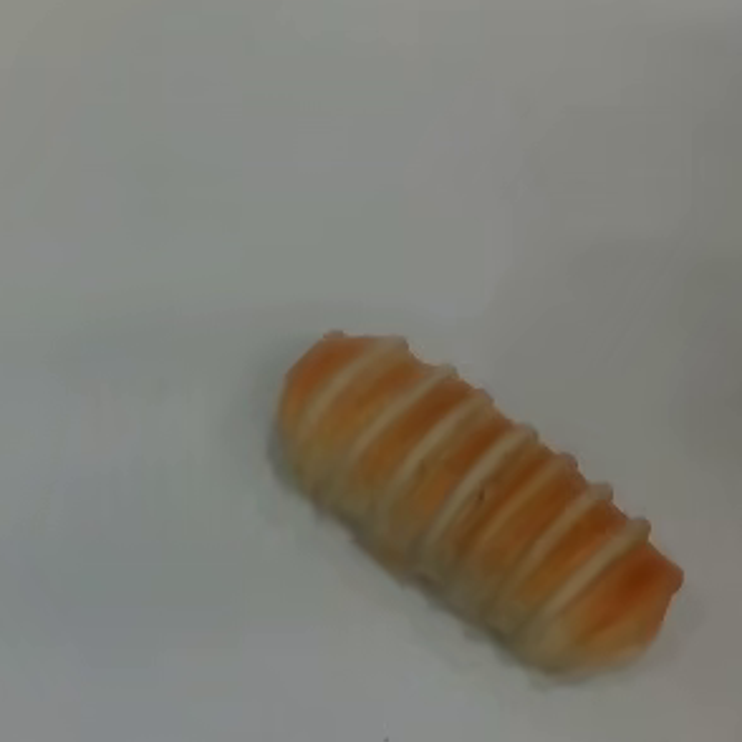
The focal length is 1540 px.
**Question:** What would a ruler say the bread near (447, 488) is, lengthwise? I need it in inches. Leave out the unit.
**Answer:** 5.7

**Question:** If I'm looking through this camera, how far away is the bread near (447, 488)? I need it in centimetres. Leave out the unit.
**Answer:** 49.2

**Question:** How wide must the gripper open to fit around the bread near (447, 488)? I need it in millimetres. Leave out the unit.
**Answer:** 60

